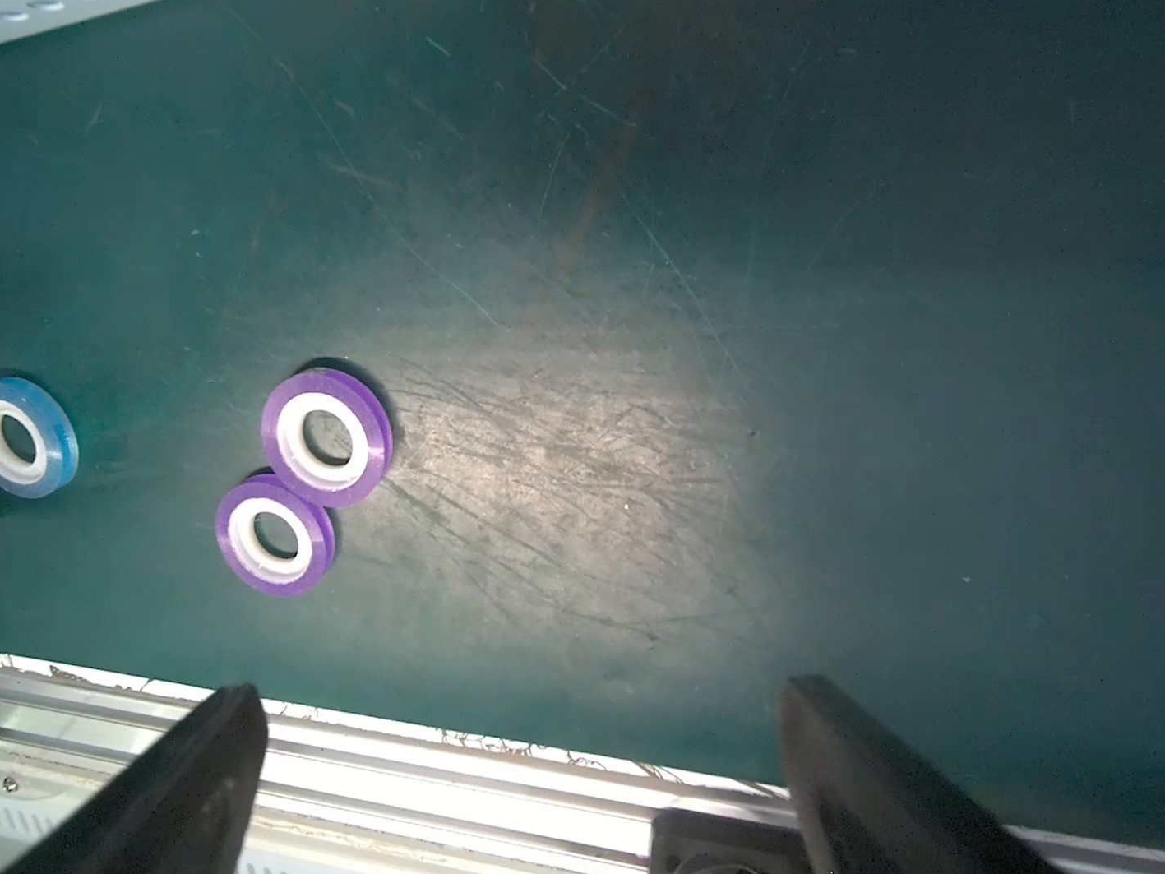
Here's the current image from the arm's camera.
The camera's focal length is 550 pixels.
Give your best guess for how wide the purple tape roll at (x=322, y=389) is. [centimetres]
5.4 cm
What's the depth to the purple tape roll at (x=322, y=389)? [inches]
8.5 in
